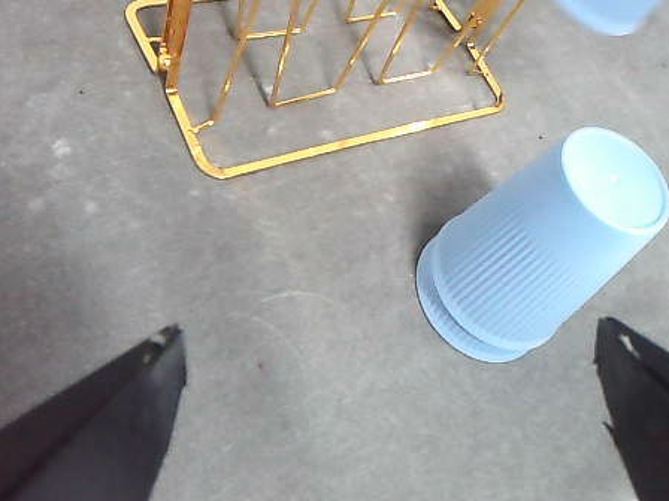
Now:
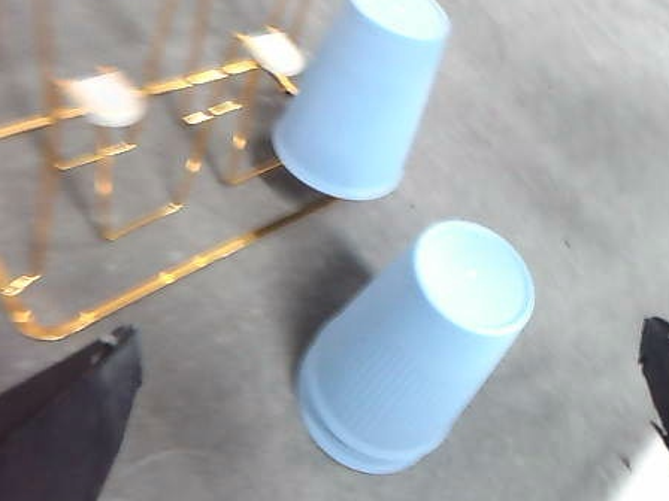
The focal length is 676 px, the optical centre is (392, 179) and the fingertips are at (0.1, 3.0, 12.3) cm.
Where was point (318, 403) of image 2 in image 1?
[437, 281]
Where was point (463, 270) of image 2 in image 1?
[605, 172]
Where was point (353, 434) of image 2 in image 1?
[465, 314]
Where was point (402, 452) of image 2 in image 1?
[507, 341]
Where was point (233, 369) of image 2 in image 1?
[364, 239]
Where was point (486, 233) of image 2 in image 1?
[629, 144]
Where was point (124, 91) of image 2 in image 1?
out of view
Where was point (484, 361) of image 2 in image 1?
[611, 259]
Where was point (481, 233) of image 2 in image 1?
[625, 143]
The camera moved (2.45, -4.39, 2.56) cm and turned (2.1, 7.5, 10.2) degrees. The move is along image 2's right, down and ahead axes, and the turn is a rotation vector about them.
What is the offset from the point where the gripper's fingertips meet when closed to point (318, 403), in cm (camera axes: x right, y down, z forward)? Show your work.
Match in image 1: (437, 281)
Lens distortion: small
With the camera's turn undone = (437, 281) rotated by (-2.1, -7.5, -10.2) degrees = (369, 304)
Disparity in y = 304 - 403 = -99 px
Pixels from centre = 304 - 179 = 125 px
Depth = (focal length * move down - pixels from centre * move ahead) / disparity = (676 * (-4.39) - 125 * 2.56) / (-99) = (-2967.64 - 320) / (-99) = -3287.64 / (-99) = 33.2 cm
Right of the camera = (x - centre x) * depth / focal length = (318 - 392) * 33.2 / 676 = -3.6 cm
Down from the camera = (y - centre y) * depth / focal length = (403 - 179) * 33.2 / 676 = 11.0 cm
Offset = (right, down, depth) - fingertips = (-3.6, 11.0, 33.2) - (0.1, 3.0, 12.3) = (-3.7, 8.0, 20.9) cm
Is that point where the fingertips would close? no
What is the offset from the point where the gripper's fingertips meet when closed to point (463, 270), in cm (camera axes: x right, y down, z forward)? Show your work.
Match in image 1: (605, 172)
Lens distortion: small
With the camera's turn undone = (605, 172) rotated by (-2.1, -7.5, -10.2) degrees = (509, 168)
Disparity in y = 168 - 270 = -102 px
Pixels from centre = 168 - 179 = -11 px
Depth = (focal length * move down - pixels from centre * move ahead) / disparity = (676 * (-4.39) - (-11) * 2.56) / (-102) = (-2967.64 - (-28.16)) / (-102) = -2939.48 / (-102) = 28.8 cm
Right of the camera = (x - centre x) * depth / focal length = (463 - 392) * 28.8 / 676 = 3.0 cm
Down from the camera = (y - centre y) * depth / focal length = (270 - 179) * 28.8 / 676 = 3.9 cm
Offset = (right, down, depth) - fingertips = (3.0, 3.9, 28.8) - (0.1, 3.0, 12.3) = (2.9, 0.9, 16.5) cm
Is that point where the fingertips would close? no
